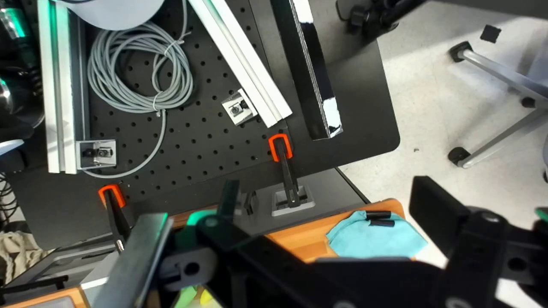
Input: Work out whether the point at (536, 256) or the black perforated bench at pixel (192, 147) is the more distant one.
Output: The black perforated bench at pixel (192, 147) is further.
